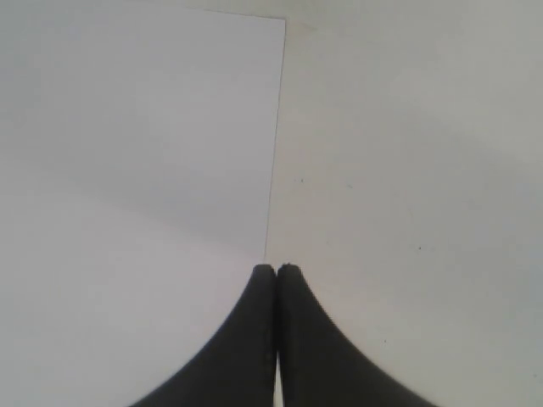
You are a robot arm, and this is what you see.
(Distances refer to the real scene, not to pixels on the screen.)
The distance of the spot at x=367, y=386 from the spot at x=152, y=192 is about fifteen centimetres.
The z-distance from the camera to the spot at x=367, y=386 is six centimetres.
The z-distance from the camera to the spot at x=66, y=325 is nineteen centimetres.
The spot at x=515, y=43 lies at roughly twenty centimetres from the camera.
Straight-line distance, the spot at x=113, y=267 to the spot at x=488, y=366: eighteen centimetres.
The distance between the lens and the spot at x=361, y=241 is nineteen centimetres.
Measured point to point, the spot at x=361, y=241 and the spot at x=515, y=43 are twelve centimetres apart.
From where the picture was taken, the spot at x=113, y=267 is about nineteen centimetres away.
